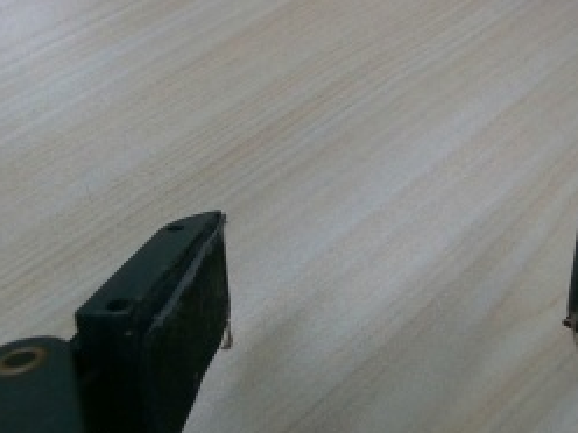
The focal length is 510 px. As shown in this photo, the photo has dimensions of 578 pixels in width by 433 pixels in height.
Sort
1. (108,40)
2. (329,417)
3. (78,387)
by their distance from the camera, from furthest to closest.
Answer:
1. (108,40)
2. (329,417)
3. (78,387)

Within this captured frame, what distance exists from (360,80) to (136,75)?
0.07 meters

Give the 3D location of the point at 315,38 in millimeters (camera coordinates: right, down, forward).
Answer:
(9, -60, 168)

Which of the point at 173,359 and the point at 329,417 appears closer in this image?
the point at 173,359

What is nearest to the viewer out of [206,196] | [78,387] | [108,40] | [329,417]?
[78,387]

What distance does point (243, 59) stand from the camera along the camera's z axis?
0.17m

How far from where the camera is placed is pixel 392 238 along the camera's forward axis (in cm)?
13.2

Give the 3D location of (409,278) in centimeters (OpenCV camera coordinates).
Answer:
(3.1, 1.6, 12.7)

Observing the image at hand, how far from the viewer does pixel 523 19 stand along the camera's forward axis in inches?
6.59

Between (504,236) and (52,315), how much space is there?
0.377ft

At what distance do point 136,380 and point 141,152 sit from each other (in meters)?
0.09

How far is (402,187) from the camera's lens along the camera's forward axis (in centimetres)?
13.9

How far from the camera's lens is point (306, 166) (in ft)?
0.47

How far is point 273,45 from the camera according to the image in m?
0.17

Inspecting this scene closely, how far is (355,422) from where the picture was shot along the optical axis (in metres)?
0.11

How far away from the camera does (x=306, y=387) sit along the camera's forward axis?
0.12 meters

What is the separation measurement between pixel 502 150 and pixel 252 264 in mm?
80

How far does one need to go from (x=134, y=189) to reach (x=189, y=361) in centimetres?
7.5

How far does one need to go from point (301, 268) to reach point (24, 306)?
6.7cm

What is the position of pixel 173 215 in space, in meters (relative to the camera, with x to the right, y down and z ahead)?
(-0.030, 0.000, 0.140)

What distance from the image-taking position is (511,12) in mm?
169

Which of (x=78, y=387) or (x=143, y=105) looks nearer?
(x=78, y=387)
